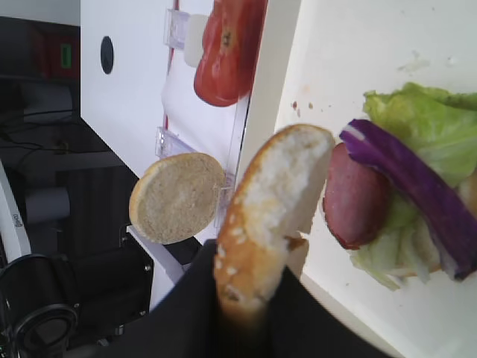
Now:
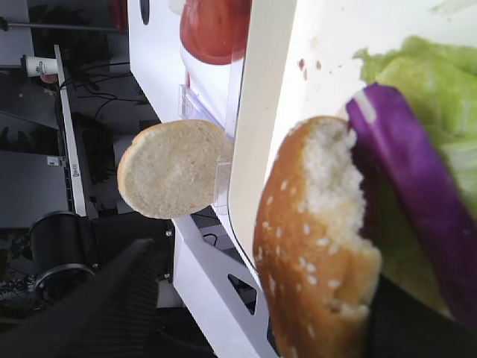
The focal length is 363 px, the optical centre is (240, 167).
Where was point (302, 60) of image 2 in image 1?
[295, 102]
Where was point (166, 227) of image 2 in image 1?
[144, 264]
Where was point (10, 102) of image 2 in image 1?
out of view
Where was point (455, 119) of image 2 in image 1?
[427, 132]
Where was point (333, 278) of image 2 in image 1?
moved
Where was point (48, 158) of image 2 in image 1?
out of view
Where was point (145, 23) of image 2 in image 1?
[107, 72]
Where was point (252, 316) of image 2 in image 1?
hidden
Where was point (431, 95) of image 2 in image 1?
[411, 119]
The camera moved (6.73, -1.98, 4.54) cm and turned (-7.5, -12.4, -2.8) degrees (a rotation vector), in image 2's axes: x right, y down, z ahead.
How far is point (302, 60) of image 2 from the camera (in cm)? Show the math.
Match in image 1: (295, 102)
Lens distortion: small
Corrected for the turn = (295, 102) rotated by (7.5, 12.4, 2.8) degrees = (388, 51)
Shift in x = 388 − 302 = 86 px
Pixels from centre = 388 − 240 = 148 px
Depth = (focal length × move right − pixels from centre × move ahead) ÷ shift = (363 × 6.73 − 148 × 4.54) ÷ 86 = (2442.99 − 671.92) ÷ 86 = 1771.07 ÷ 86 = 20.6 cm
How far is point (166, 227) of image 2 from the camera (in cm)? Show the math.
Match in image 1: (144, 264)
Lens distortion: small
Corrected for the turn = (144, 264) rotated by (7.5, 12.4, 2.8) degrees = (223, 209)
Shift in x = 223 − 166 = 57 px
Pixels from centre = 223 − 240 = -17 px
Depth = (focal length × move right − pixels from centre × move ahead) ÷ shift = (363 × 6.73 − (-17) × 4.54) ÷ 57 = (2442.99 − (-77.18)) ÷ 57 = 2520.17 ÷ 57 = 44.2 cm
